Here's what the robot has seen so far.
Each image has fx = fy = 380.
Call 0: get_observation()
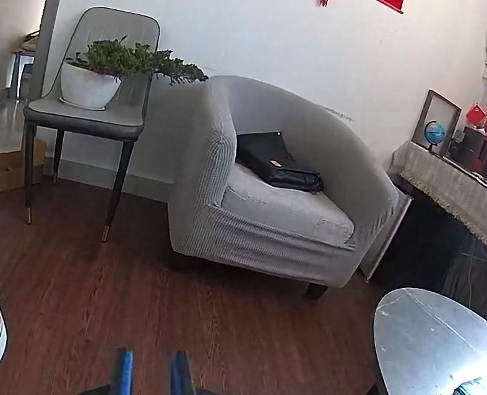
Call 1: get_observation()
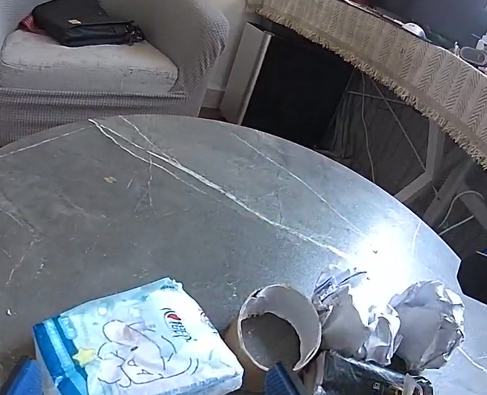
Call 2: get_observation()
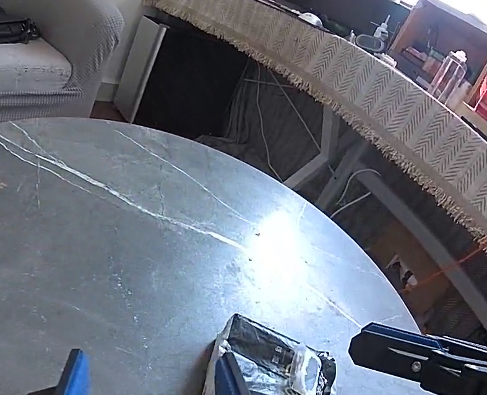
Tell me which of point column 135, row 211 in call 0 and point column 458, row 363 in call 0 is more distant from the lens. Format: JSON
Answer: {"value": "point column 135, row 211 in call 0"}
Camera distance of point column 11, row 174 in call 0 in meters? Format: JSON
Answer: {"value_m": 1.36}
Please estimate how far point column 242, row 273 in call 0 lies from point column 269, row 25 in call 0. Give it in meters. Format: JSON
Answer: {"value_m": 1.06}
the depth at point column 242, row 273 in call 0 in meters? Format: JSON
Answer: {"value_m": 1.43}
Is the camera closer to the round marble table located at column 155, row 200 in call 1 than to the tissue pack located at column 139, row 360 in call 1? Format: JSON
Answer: {"value": false}
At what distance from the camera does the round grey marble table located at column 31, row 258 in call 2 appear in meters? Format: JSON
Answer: {"value_m": 0.19}
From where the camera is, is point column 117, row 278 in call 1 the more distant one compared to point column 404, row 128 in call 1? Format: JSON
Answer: {"value": false}
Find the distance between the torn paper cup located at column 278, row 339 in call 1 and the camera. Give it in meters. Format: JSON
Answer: {"value_m": 0.19}
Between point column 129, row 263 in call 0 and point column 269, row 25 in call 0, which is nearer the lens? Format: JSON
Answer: {"value": "point column 129, row 263 in call 0"}
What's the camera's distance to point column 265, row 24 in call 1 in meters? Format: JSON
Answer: {"value_m": 1.49}
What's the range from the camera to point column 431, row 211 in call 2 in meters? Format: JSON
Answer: {"value_m": 1.02}
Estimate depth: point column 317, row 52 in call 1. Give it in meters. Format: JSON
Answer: {"value_m": 1.50}
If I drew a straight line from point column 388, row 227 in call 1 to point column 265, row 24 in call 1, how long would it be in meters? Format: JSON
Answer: {"value_m": 1.38}
